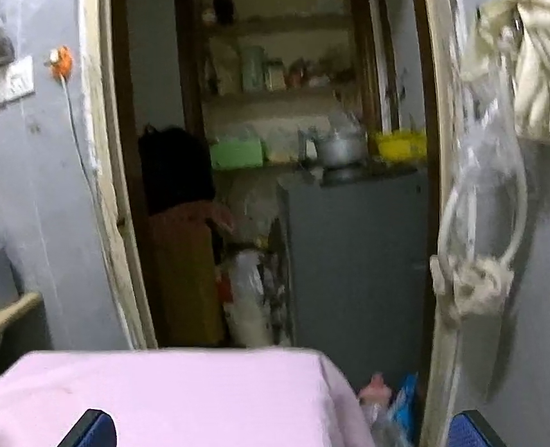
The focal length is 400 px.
Depth to pixel (399, 67), please. Answer in m. Digits only.
Answer:
1.58
Can you tell if pixel (523, 276) is more than 1 m away from the camera? Yes or no?
Answer:
no
Roughly how far is pixel (237, 56) from pixel (523, 276) in the actual scene (m)? Digits only.
Answer:
1.73
What depth does the camera see pixel (128, 97) at (m)? Digits only.
Answer:
0.84
What's the z-distance of pixel (237, 56) from the camera (m)? Digits only.
Answer:
1.93
How much more depth does pixel (139, 24) have than pixel (482, 109) (m)? Digits only.
Answer:
1.24
What's the camera depth reading for pixel (241, 191) (m)? Digits only.
Answer:
2.01
